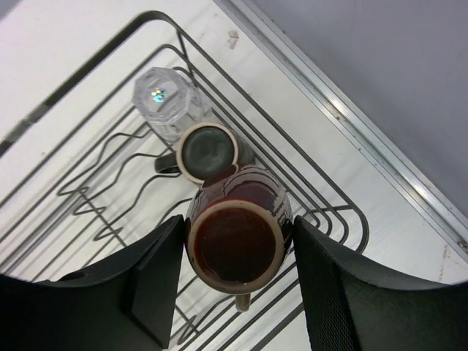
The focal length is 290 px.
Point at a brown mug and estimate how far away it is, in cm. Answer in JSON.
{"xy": [239, 213], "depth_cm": 11.8}
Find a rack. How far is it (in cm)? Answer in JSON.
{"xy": [78, 205], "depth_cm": 34.5}
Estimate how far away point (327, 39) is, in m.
0.303
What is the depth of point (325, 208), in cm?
30.8
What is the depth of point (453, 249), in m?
0.291
